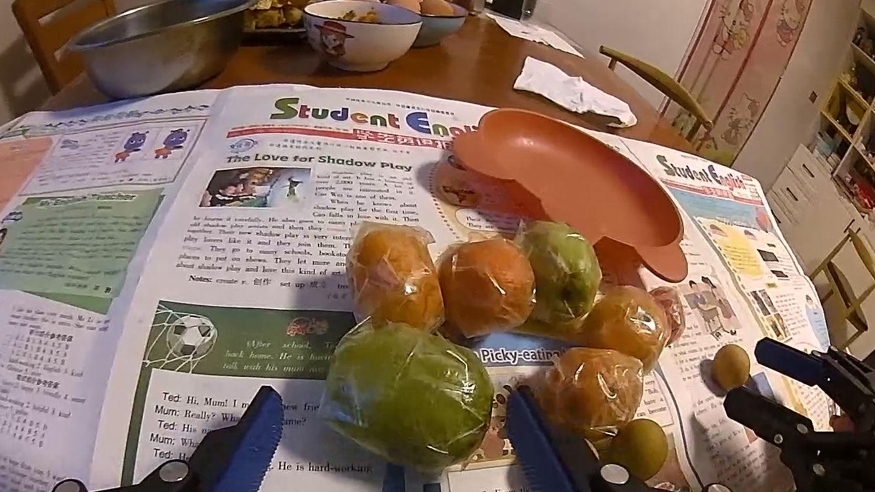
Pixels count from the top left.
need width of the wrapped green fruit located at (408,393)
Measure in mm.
Probably around 51 millimetres.
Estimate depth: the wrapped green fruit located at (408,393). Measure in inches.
Depth: 4.3 inches.
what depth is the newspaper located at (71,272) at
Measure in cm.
About 15.3 centimetres from the camera.
